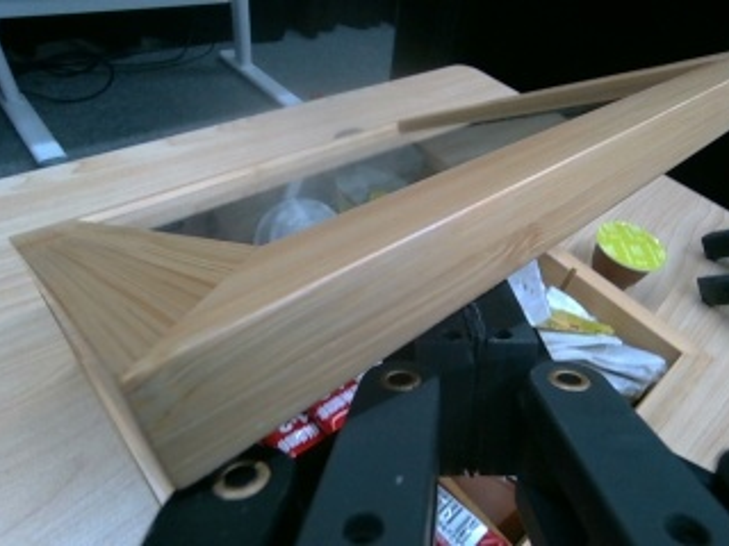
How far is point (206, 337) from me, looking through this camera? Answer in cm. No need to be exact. 6
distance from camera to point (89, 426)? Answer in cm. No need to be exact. 25
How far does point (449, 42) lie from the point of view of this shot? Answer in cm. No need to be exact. 119
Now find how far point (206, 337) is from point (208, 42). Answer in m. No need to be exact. 2.39
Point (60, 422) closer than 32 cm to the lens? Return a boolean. true
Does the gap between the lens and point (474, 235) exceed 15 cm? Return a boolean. false
